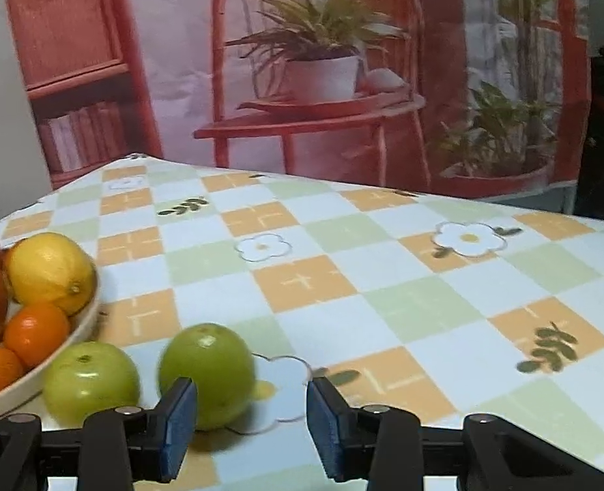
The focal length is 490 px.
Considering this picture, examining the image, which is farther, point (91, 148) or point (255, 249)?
point (91, 148)

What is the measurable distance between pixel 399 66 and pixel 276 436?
862 mm

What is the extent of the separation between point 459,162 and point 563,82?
374 mm

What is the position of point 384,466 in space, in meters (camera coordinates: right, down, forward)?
(0.014, 0.036, 0.074)

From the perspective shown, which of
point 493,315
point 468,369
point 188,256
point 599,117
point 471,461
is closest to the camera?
point 471,461

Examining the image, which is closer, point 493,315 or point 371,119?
point 493,315

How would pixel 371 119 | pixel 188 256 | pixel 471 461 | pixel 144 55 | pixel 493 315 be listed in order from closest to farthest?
pixel 471 461, pixel 493 315, pixel 188 256, pixel 144 55, pixel 371 119

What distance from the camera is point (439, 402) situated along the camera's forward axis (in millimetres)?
223

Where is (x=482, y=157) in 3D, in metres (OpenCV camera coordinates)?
(0.424, -0.207, 1.078)

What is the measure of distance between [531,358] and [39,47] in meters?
0.824

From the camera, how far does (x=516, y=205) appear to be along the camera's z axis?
3.848 feet

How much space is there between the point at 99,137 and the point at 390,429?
32.69 inches

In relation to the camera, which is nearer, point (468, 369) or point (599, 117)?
point (468, 369)

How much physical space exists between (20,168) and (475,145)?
109.2 centimetres

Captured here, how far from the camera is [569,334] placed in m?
0.258

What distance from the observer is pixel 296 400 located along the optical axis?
0.230 m

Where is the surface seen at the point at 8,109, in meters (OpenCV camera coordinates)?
(-0.686, -0.335, 0.981)

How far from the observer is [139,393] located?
0.691ft

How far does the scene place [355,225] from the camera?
1.299 feet

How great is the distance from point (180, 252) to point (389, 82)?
2.301 ft

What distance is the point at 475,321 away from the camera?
278 mm

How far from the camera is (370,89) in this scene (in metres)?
0.923

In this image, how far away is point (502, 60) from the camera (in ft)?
3.221
